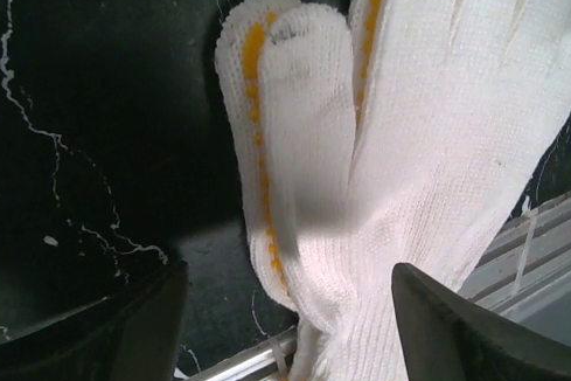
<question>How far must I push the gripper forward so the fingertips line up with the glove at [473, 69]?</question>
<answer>2.1 inches.</answer>
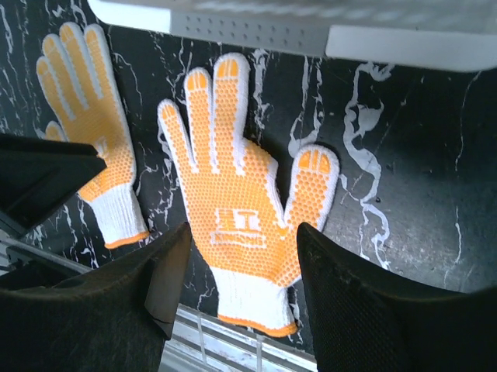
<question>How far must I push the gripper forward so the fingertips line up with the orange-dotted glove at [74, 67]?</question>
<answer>8.5 inches.</answer>
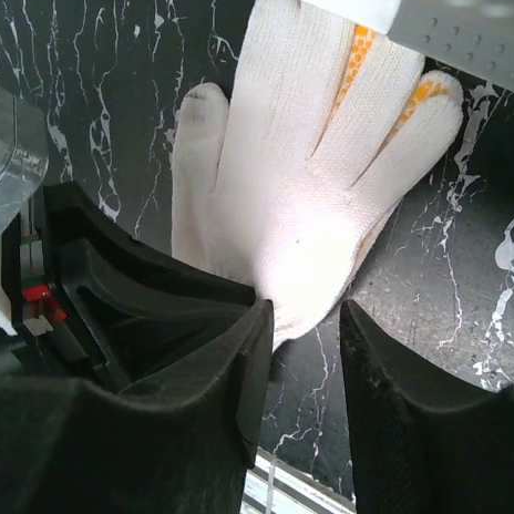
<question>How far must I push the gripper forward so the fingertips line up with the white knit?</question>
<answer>3.7 inches.</answer>
